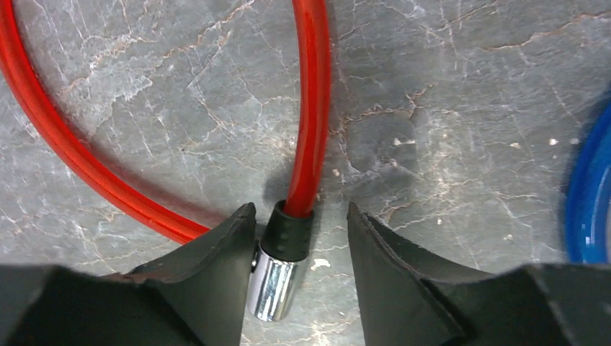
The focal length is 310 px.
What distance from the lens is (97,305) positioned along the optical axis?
1.60 inches

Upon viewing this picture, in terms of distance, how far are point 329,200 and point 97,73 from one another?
0.459 feet

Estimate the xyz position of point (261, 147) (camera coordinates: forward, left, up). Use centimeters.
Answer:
(15.5, 2.1, 1.3)

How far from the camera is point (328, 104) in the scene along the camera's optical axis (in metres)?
0.14

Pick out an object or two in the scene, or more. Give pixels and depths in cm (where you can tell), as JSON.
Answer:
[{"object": "red cable", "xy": [311, 101]}, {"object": "chrome lock barrel", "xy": [277, 282], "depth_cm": 15.1}]

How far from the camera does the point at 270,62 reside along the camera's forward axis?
142mm

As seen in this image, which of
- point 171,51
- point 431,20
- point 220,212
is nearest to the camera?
point 431,20

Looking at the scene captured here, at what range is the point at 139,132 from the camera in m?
0.17

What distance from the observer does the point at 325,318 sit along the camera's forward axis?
0.580 ft

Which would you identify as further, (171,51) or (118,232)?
(118,232)

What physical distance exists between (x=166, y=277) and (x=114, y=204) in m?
0.14

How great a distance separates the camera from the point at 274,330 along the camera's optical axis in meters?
0.19

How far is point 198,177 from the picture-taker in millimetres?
169

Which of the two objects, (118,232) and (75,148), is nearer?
(75,148)

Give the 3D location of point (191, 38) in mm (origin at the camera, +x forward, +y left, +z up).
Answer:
(147, 54, 65)

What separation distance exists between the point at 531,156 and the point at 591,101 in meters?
0.03

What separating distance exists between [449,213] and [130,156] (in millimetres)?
171

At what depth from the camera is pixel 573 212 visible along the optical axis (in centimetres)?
12.6
